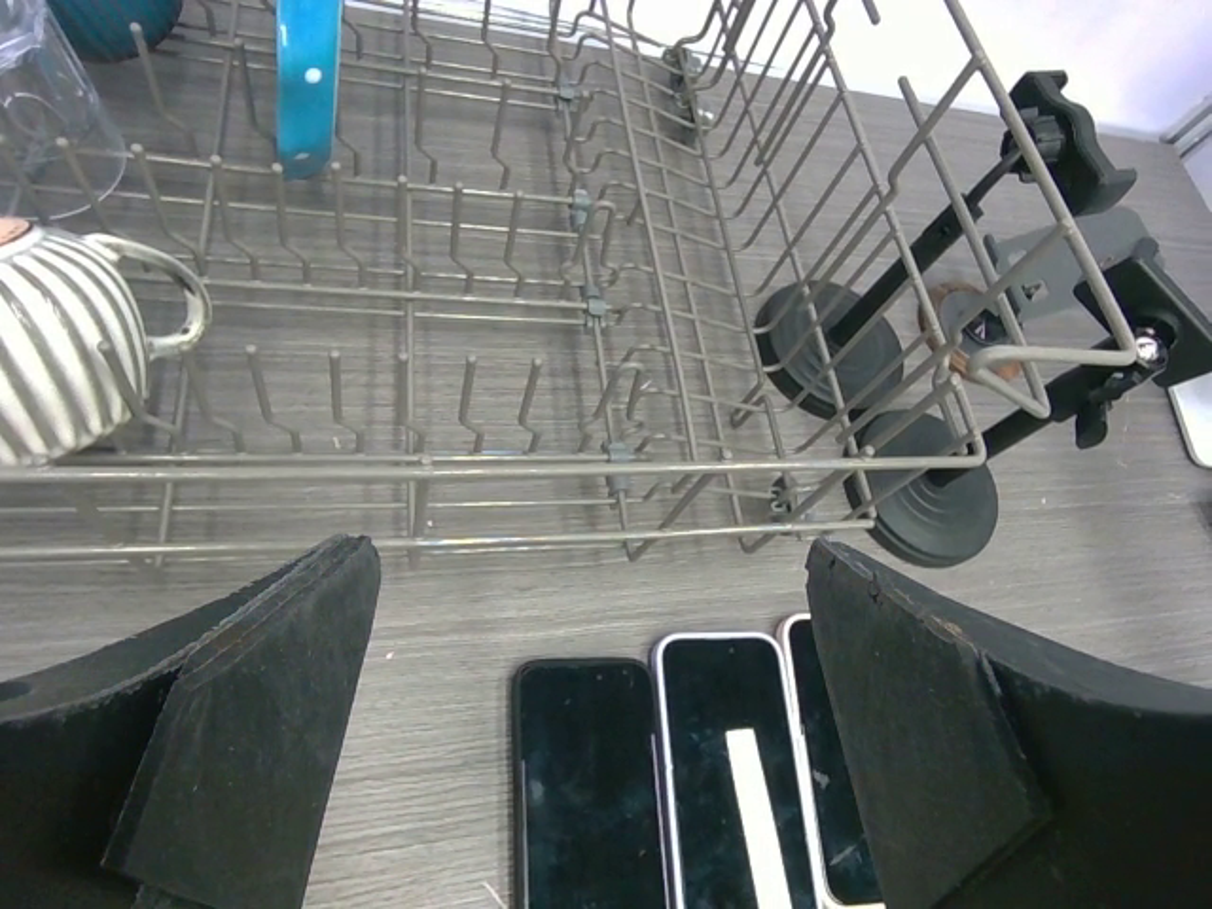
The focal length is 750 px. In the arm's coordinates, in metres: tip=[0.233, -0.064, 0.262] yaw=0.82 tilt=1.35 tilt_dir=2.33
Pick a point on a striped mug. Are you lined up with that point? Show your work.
Striped mug: at (69, 303)
Going straight down, the gripper lands at: (464, 716)
Gap right in the image ≈ -0.166 m
Gap up in the image ≈ 0.120 m
Image right, in the arm's axes = (cos(yaw), sin(yaw)) = (cos(0.82), sin(0.82)) = (0.682, 0.731)
Image up, in the arm's axes = (-sin(yaw), cos(yaw)) = (-0.731, 0.682)
Move = gap right × image right + gap up × image up = -0.166 × (0.682, 0.731) + 0.120 × (-0.731, 0.682) = (-0.201, -0.040) m
Goal = tip + move = (0.233, -0.064) + (-0.201, -0.040) = (0.032, -0.104) m
Length of the move = √((-0.201)² + (-0.040)²) = 0.205 m
Lined up (within 0.02 m)? 0.205 ≥ 0.02, so no
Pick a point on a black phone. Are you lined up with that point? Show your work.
Black phone: at (588, 815)
Going straight down, the gripper lands at: (464, 716)
Gap right in the image ≈ 0.061 m
Gap up in the image ≈ -0.045 m
Image right, in the arm's axes = (cos(yaw), sin(yaw)) = (cos(0.82), sin(0.82)) = (0.682, 0.731)
Image up, in the arm's axes = (-sin(yaw), cos(yaw)) = (-0.731, 0.682)
Move = gap right × image right + gap up × image up = 0.061 × (0.682, 0.731) + (-0.045) × (-0.731, 0.682) = (0.074, 0.014) m
Goal = tip + move = (0.233, -0.064) + (0.074, 0.014) = (0.307, -0.050) m
Length of the move = √(0.074² + 0.014²) = 0.075 m
Lined up (within 0.02 m)? 0.075 ≥ 0.02, so no
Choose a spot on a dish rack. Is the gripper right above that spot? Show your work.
Dish rack: at (481, 341)
Going straight down, the gripper lands at: (464, 716)
Gap right in the image ≈ -0.007 m (as if seen from straight overhead; perspective puts the point's pixel right of the landing spot)
Gap up in the image ≈ 0.216 m
Image right, in the arm's axes = (cos(yaw), sin(yaw)) = (cos(0.82), sin(0.82)) = (0.682, 0.731)
Image up, in the arm's axes = (-sin(yaw), cos(yaw)) = (-0.731, 0.682)
Move = gap right × image right + gap up × image up = -0.007 × (0.682, 0.731) + 0.216 × (-0.731, 0.682) = (-0.163, 0.142) m
Goal = tip + move = (0.233, -0.064) + (-0.163, 0.142) = (0.070, 0.078) m
Length of the move = √((-0.163)² + 0.142²) = 0.216 m
Lined up (within 0.02 m)? 0.216 ≥ 0.02, so no
